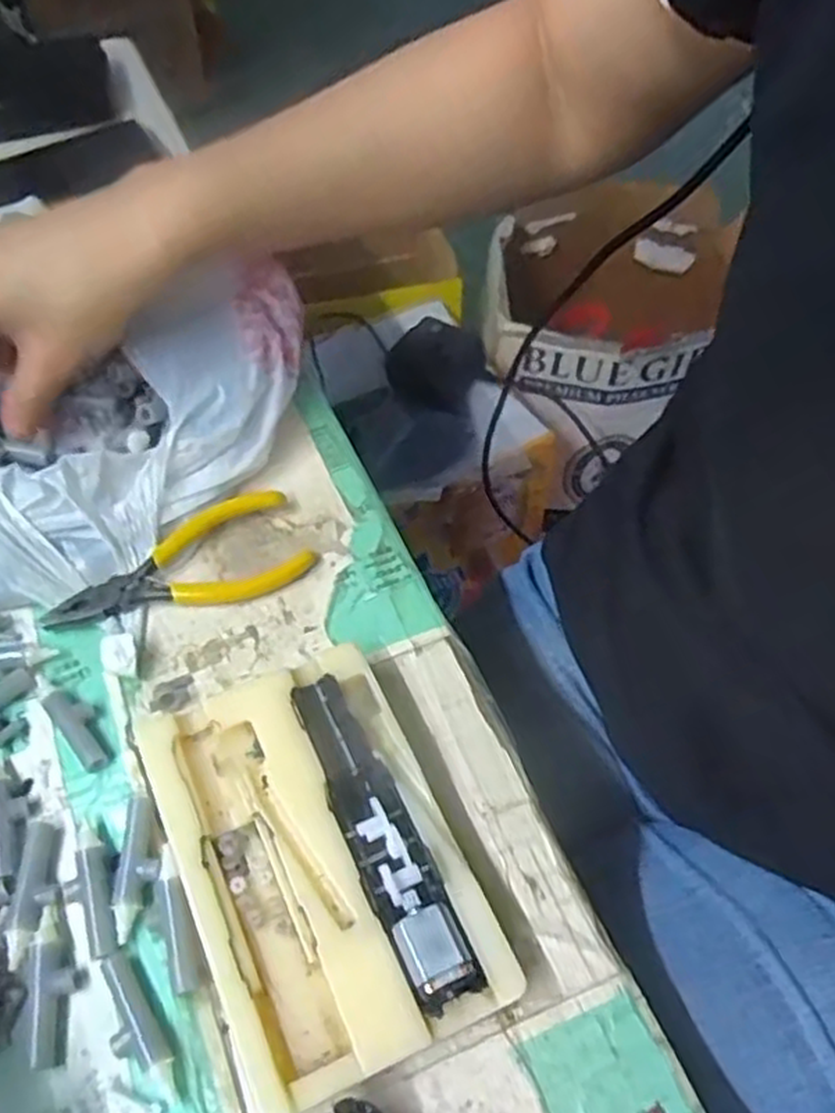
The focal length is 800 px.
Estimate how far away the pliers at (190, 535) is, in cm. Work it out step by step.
Edges: (47, 613), (287, 504)
Actual size parallel to the image plane: about 11.4 cm
Apparent size = sqrt((287 - 47)^2 + (613 - 504)^2) = 264 px
Depth = focal length * actual size / apparent size = 800 * 11.4 / 264 = 34.5 cm
